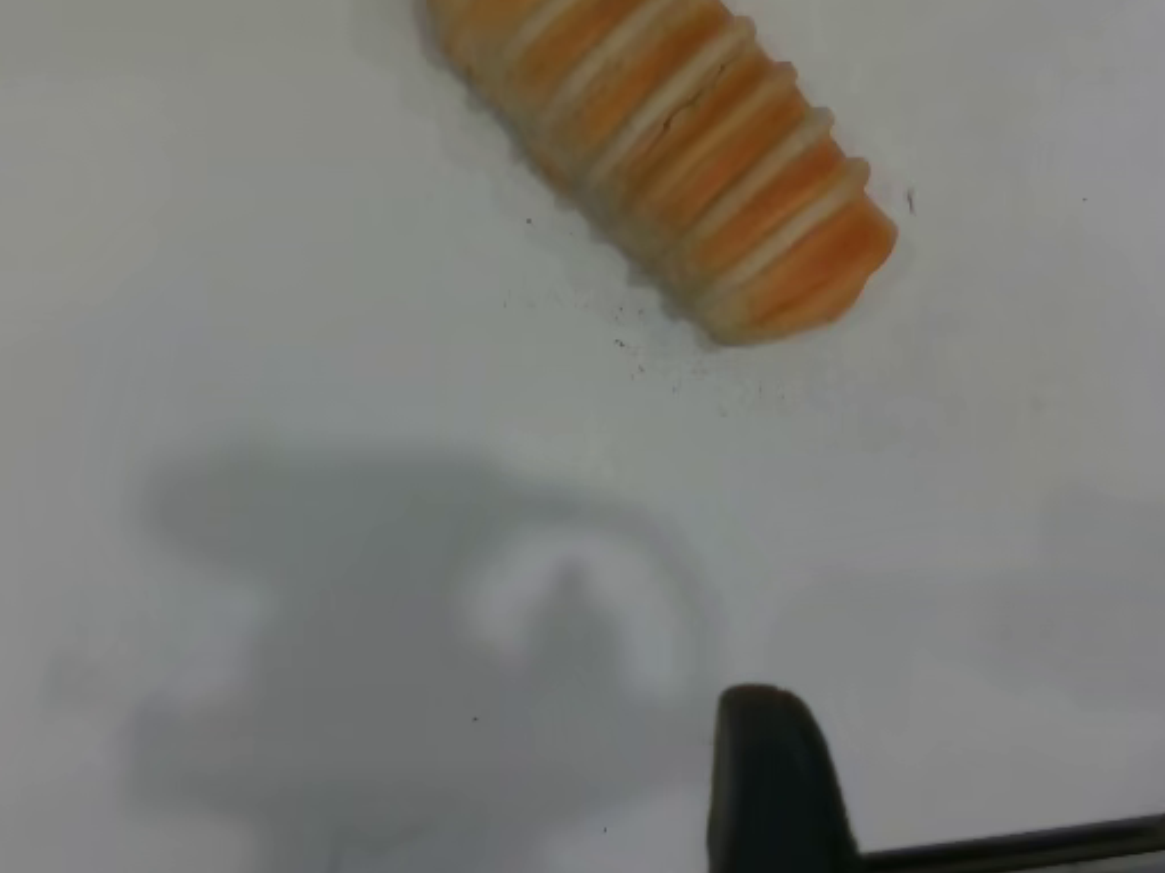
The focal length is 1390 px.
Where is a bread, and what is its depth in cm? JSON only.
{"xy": [644, 99], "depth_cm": 35.0}
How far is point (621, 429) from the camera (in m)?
0.389
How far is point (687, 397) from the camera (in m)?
0.391
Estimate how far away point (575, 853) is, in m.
0.385
